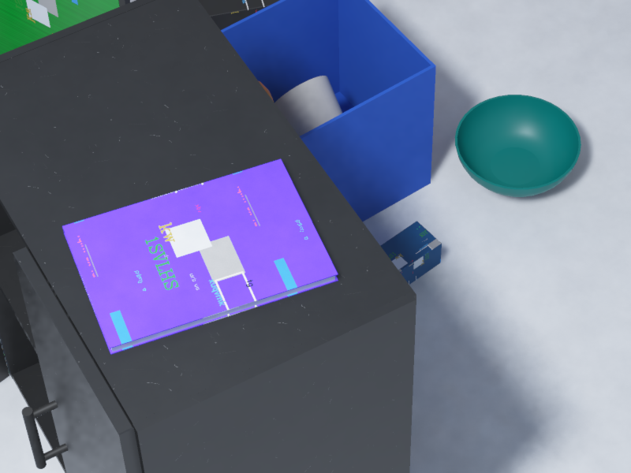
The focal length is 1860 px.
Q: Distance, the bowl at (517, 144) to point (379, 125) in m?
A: about 0.27 m
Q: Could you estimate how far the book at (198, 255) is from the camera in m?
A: about 1.67 m
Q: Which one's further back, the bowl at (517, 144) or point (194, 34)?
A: the bowl at (517, 144)
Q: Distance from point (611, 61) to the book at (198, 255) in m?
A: about 1.02 m
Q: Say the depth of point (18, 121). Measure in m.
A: about 1.78 m
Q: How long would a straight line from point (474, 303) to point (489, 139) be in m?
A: about 0.26 m
